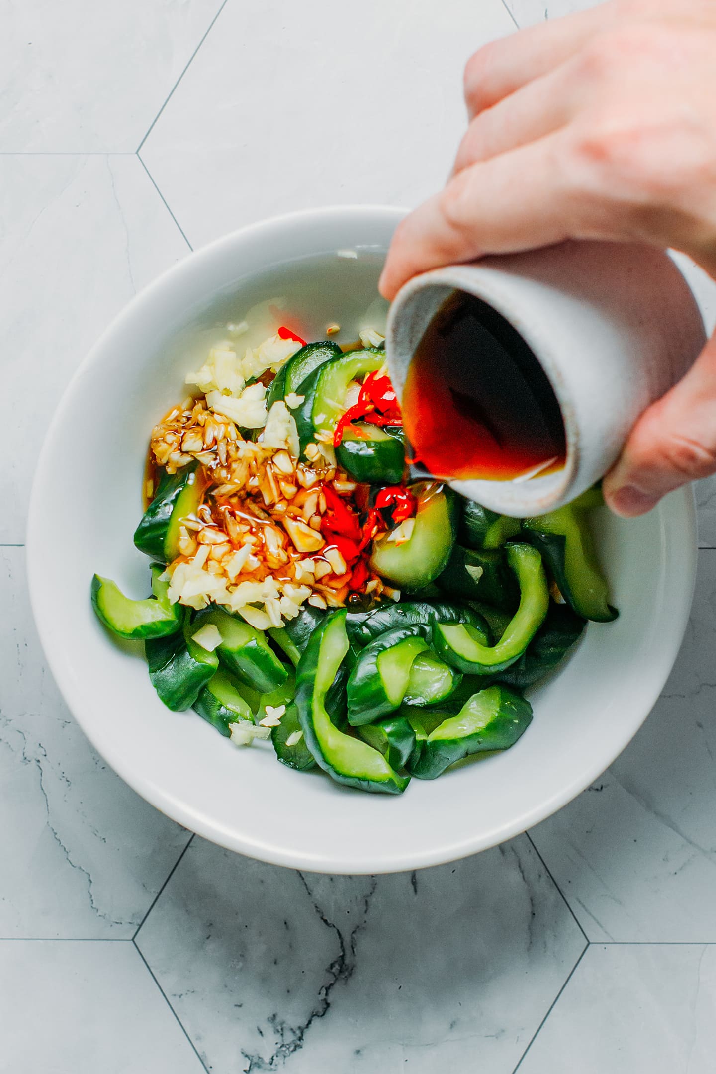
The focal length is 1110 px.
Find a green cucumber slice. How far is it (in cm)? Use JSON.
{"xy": [320, 725], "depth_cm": 37.8}
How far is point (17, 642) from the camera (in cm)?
47.9
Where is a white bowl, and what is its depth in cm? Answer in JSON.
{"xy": [189, 744], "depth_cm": 40.3}
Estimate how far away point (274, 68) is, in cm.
47.9
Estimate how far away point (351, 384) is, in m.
0.408
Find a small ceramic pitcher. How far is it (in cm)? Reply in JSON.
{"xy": [576, 345], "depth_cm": 27.5}
